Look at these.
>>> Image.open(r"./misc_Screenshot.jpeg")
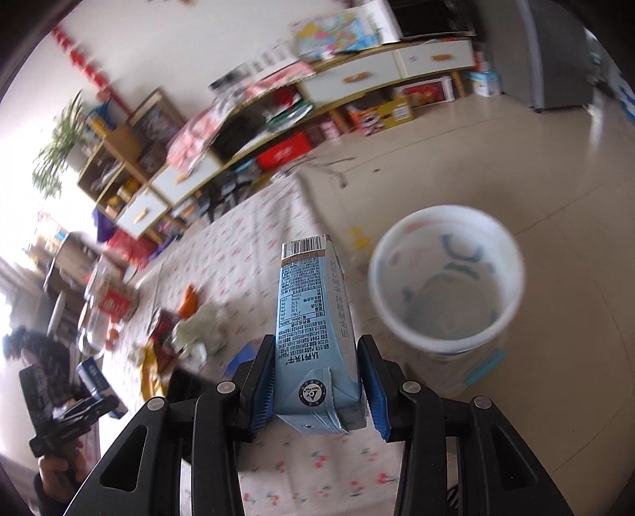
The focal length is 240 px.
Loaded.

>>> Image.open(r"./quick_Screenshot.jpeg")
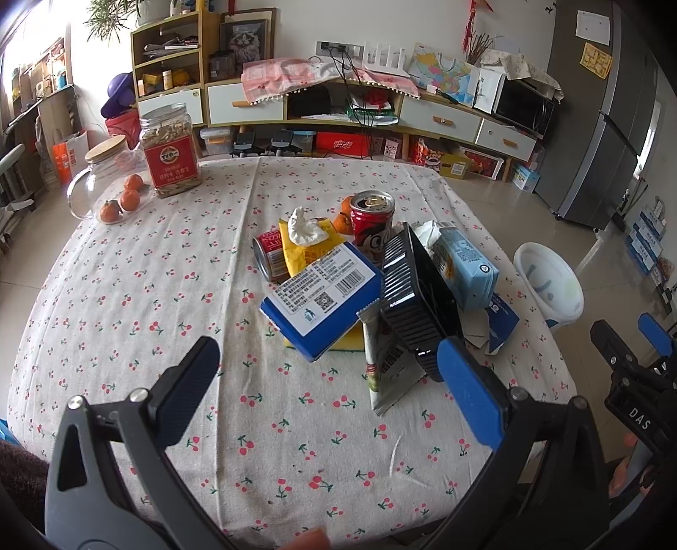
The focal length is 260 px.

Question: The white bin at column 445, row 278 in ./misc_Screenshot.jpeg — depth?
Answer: That's 383 millimetres.

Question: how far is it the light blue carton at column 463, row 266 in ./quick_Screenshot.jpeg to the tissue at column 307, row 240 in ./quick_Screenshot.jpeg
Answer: Close to 152 millimetres.

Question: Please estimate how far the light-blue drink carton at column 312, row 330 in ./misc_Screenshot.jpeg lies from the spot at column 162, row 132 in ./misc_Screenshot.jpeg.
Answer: Straight line: 1530 millimetres.

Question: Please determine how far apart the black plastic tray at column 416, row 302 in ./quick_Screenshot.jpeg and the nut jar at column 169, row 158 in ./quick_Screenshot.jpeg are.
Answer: Roughly 409 millimetres.

